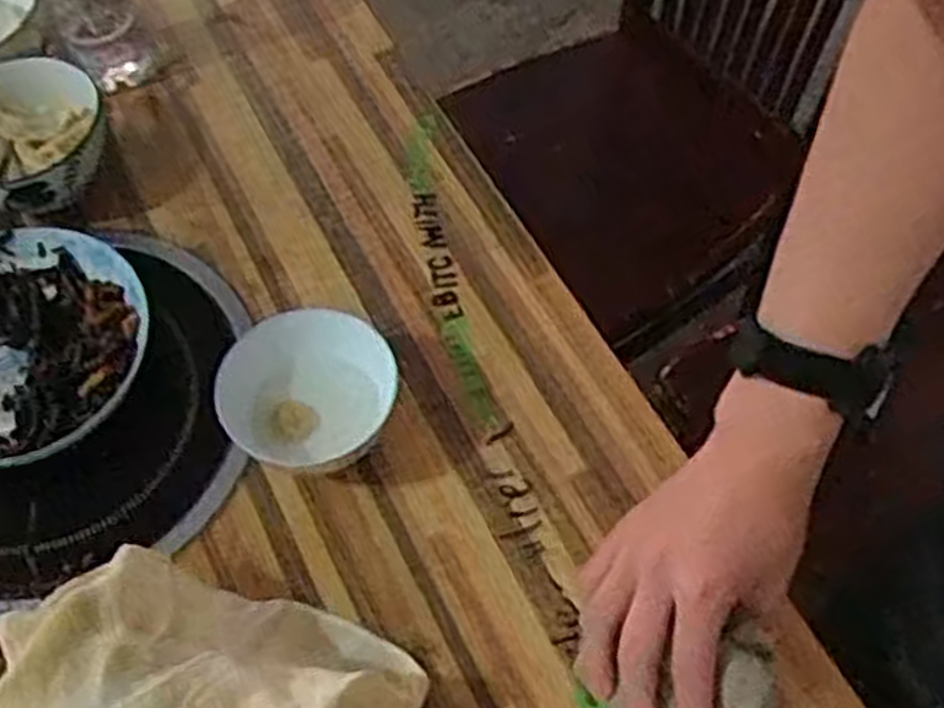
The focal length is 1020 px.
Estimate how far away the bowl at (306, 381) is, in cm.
65.2
